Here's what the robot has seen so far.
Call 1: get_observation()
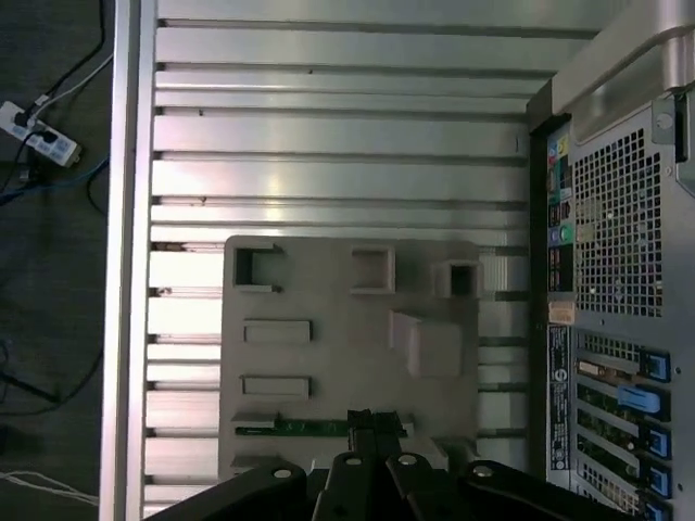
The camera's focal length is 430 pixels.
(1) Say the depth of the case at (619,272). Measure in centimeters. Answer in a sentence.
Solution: The camera is 26.7 cm from the case at (619,272).
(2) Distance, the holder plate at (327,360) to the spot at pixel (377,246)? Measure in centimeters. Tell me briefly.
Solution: Around 10.7 cm, point to point.
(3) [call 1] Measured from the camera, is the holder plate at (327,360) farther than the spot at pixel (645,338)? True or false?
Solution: True.
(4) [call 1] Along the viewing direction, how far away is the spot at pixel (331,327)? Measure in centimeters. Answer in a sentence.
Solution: It's roughly 36.2 cm from the lens.
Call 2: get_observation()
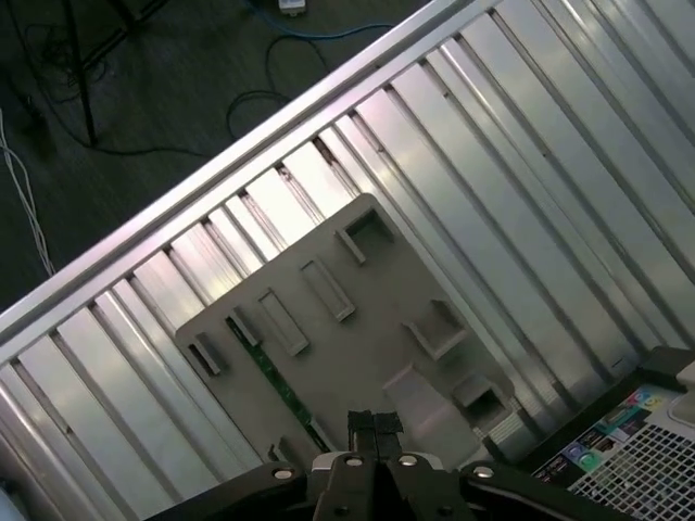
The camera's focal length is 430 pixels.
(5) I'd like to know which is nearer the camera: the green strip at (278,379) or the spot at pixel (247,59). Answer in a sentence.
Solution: The green strip at (278,379) is nearer.
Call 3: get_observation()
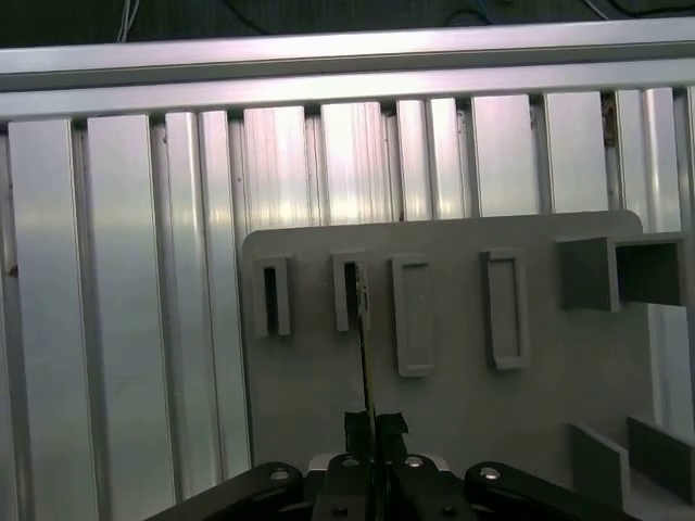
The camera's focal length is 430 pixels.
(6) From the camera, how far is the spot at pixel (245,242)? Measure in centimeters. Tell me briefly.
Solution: Maybe 21.4 cm.
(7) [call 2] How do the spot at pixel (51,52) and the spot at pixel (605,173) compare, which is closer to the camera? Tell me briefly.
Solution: The spot at pixel (605,173), I think.
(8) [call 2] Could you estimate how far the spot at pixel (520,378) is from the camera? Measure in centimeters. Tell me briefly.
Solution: Around 37.3 cm.
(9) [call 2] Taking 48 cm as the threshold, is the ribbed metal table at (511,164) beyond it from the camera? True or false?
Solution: False.
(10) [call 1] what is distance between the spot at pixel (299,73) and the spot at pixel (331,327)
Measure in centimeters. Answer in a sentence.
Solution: That's roughly 22.5 cm.
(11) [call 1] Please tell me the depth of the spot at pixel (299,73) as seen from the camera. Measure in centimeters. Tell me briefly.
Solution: 38.0 cm, roughly.
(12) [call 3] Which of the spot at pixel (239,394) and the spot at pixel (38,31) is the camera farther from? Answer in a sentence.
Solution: The more distant is the spot at pixel (38,31).
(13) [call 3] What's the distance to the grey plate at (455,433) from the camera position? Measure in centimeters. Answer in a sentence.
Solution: Its depth is about 21.7 cm.
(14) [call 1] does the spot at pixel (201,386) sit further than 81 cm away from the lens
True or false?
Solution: False.
